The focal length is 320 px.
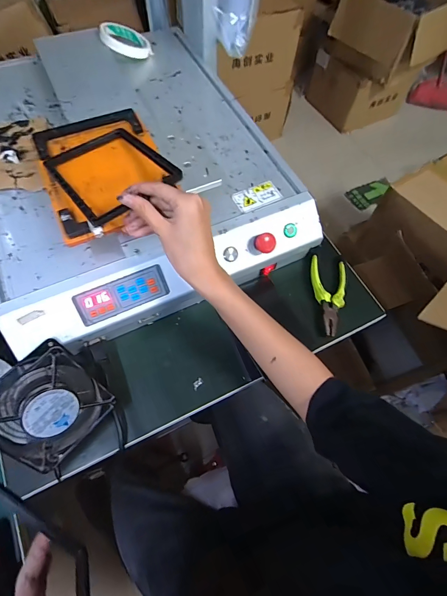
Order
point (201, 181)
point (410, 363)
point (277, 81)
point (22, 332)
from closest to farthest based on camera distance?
point (22, 332) < point (201, 181) < point (410, 363) < point (277, 81)

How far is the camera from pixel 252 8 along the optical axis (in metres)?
0.548

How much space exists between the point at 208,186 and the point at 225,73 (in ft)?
4.148

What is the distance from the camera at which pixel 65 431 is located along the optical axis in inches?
15.73

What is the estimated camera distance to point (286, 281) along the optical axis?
551mm

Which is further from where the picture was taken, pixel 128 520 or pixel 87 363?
pixel 128 520

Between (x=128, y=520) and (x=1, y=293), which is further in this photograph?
(x=128, y=520)

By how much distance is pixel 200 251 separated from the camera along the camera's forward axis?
337 millimetres

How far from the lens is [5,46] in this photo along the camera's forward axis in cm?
130.2

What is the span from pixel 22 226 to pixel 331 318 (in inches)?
18.51

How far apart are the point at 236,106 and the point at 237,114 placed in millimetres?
23

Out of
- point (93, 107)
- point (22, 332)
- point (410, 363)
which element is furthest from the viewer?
point (410, 363)

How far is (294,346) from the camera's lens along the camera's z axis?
15.24 inches

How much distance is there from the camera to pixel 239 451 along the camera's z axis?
1.969 feet

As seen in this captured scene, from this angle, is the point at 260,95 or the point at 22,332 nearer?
the point at 22,332

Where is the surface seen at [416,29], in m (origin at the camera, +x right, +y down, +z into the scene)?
(0.836, -1.165, 1.382)

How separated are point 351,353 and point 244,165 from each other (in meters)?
0.464

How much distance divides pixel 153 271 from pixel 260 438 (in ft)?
1.230

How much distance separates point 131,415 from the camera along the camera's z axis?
1.474 ft

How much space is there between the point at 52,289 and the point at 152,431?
9.24 inches

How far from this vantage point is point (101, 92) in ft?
1.741

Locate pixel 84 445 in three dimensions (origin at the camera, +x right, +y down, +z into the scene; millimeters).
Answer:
(-189, 199, 432)

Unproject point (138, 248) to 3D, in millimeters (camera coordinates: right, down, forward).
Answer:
(-112, -65, 422)
